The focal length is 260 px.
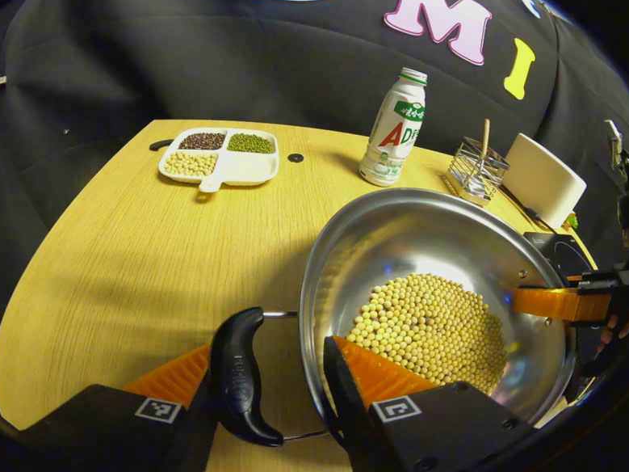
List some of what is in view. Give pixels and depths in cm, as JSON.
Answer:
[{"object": "steel pot", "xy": [407, 251], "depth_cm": 24.3}, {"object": "wooden table", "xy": [140, 251], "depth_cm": 19.7}]

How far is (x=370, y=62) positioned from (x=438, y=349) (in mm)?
639

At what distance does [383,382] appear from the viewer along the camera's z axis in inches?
3.54

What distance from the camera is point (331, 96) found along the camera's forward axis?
0.529 m

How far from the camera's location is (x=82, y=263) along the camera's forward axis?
16.3cm

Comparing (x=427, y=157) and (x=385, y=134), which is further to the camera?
(x=427, y=157)

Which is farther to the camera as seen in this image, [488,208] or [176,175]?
[488,208]

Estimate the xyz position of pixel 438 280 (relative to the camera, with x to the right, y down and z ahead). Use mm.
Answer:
(131, 54, 245)

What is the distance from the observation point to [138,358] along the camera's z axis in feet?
0.427

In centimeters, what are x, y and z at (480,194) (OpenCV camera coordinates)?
(31.2, -8.1, 40.4)

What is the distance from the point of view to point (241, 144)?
0.359 m

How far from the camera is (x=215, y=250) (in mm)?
223

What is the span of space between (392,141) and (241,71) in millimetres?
371

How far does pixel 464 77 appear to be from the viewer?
0.523 m

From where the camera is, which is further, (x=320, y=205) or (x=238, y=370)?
(x=320, y=205)

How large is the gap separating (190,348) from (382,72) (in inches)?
27.17

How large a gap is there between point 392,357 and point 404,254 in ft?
0.368

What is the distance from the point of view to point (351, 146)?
48.4cm
